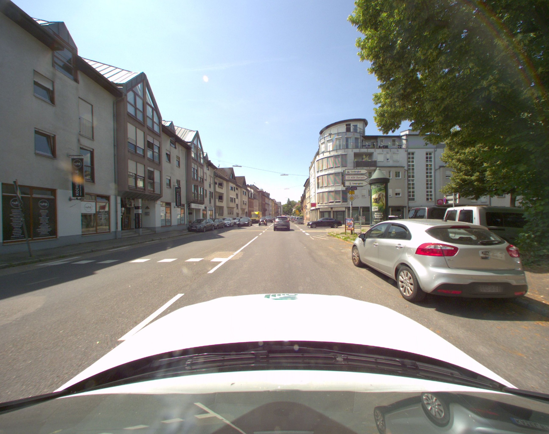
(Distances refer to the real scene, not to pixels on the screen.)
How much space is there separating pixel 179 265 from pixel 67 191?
10.6 m

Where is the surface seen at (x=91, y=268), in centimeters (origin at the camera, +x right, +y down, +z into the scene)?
(-584, 162, 642)

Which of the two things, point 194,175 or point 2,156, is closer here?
point 2,156

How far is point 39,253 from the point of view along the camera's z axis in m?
9.05

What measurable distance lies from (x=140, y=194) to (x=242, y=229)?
10.4 m

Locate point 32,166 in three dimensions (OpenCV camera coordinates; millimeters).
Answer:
(-11826, -2363, 9886)

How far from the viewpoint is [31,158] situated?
9.85m

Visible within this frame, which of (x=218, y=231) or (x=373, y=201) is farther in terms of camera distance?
(x=218, y=231)

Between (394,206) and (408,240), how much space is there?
109 ft

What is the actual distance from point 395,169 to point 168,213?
1272 inches

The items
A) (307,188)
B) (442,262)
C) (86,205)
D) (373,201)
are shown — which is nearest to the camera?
(442,262)

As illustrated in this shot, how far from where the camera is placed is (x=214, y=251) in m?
8.92

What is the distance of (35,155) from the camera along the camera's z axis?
32.9ft

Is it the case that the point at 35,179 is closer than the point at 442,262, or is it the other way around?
the point at 442,262

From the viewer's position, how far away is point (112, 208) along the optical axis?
48.1ft

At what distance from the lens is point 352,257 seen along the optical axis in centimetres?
651

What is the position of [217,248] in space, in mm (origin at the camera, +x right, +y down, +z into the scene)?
(-2960, 1550, 10031)

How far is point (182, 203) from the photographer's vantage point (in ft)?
84.8

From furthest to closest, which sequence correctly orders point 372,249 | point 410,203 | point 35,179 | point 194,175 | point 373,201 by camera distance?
1. point 410,203
2. point 194,175
3. point 373,201
4. point 35,179
5. point 372,249

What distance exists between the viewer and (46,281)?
5077mm

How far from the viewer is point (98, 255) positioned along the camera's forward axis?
346 inches

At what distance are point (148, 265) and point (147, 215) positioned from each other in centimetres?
1566

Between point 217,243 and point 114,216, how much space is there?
30.4 feet
